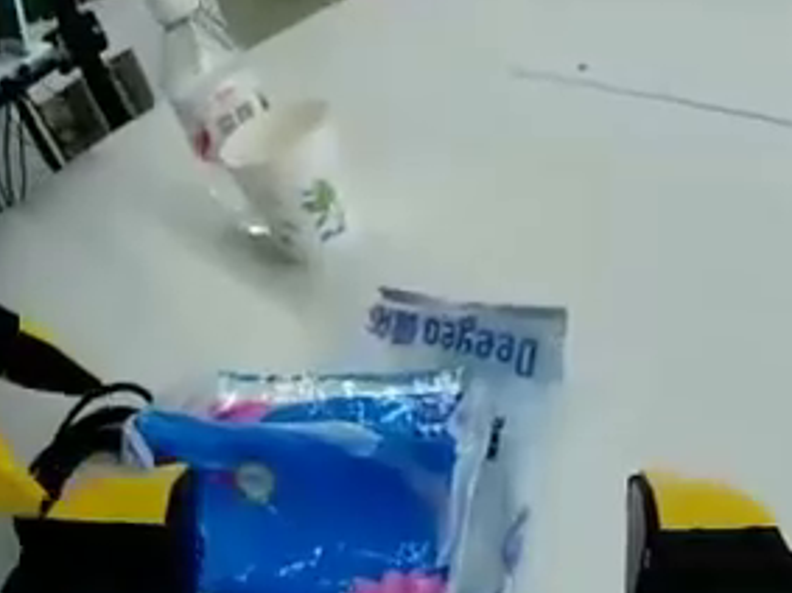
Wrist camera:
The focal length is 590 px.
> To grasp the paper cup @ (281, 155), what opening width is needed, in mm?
My estimate is 57 millimetres.
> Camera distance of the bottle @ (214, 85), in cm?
That's 34 centimetres.
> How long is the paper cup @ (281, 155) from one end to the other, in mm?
It's about 90 millimetres long.
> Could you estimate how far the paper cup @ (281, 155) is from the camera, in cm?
About 31 centimetres.
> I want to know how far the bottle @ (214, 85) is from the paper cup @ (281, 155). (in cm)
I'd say 7 centimetres.
